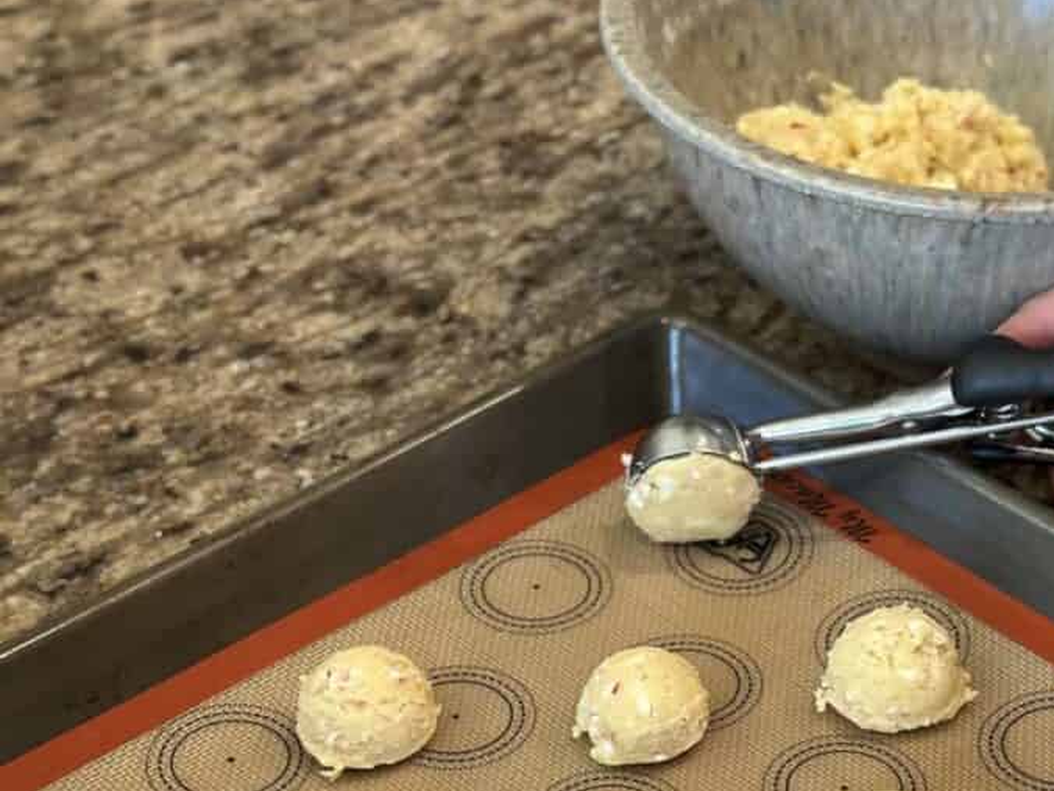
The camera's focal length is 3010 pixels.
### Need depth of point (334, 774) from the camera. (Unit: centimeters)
85.2 cm from the camera.

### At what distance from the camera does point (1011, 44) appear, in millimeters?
The depth is 1008 mm.

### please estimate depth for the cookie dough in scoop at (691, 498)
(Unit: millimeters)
About 904 mm.

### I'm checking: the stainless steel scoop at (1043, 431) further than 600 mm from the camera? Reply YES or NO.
YES.

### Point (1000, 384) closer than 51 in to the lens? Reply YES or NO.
YES.

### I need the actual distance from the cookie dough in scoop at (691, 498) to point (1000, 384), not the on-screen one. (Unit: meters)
That's roughly 0.099 m.

